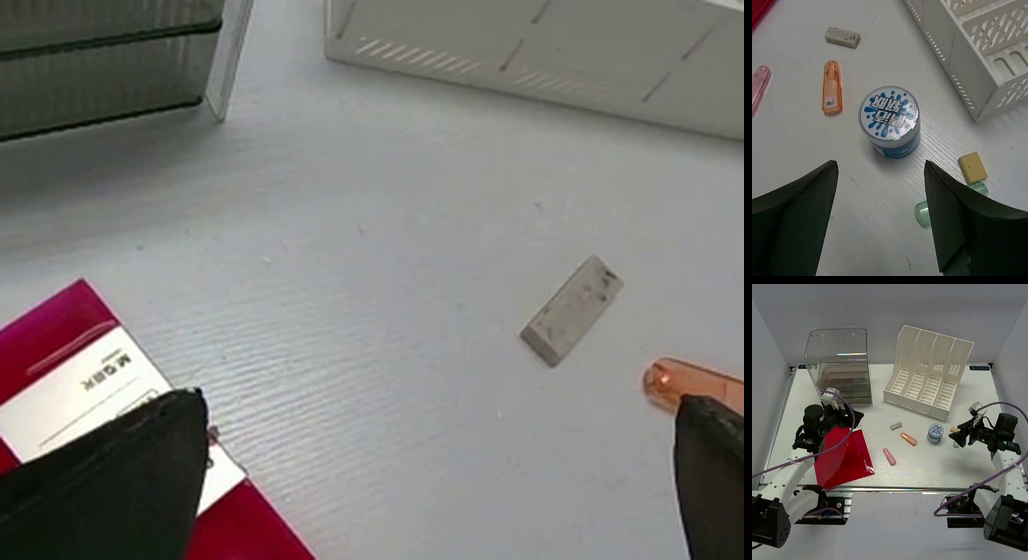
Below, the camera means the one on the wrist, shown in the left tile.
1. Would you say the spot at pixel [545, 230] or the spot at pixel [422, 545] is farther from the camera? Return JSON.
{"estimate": "spot at pixel [545, 230]"}
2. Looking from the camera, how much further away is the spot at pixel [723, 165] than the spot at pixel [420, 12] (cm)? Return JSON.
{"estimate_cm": 7.9}
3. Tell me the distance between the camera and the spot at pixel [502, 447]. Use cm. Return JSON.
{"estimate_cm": 35.8}
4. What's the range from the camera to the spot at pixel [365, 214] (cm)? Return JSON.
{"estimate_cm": 38.5}
